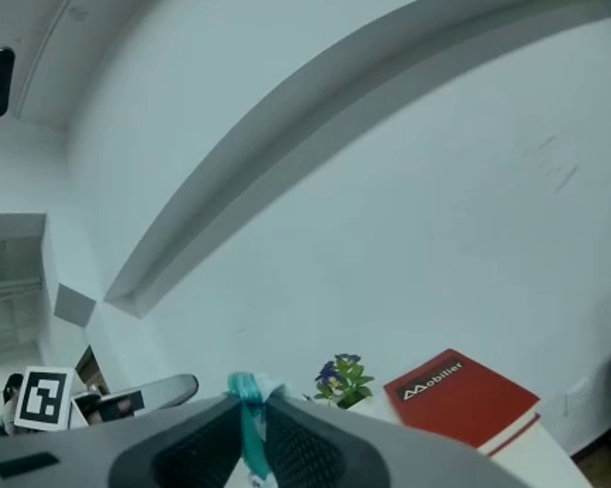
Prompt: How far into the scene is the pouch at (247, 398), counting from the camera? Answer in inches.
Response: 3.4 inches

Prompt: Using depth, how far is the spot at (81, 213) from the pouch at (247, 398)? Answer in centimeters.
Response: 143.2 centimeters

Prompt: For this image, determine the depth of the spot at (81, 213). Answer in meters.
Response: 0.806 meters

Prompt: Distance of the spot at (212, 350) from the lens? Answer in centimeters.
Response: 67.9 centimeters

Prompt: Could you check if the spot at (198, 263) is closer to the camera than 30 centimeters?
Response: no

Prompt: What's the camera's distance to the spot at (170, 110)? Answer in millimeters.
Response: 582 millimeters

